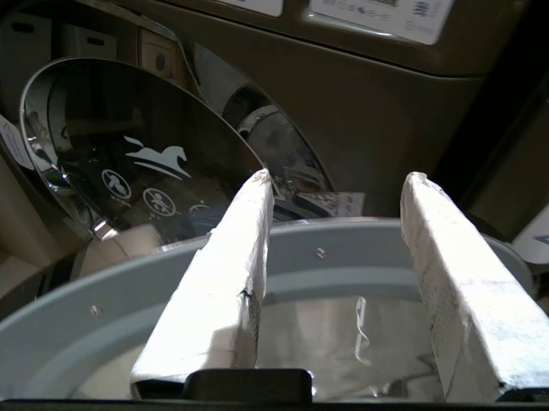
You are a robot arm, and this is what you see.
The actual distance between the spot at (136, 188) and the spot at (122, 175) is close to 2.9 cm.
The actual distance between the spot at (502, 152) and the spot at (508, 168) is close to 1.7 cm.
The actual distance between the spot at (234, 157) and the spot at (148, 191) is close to 19.6 cm.
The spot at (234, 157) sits 46.0 cm from the camera.
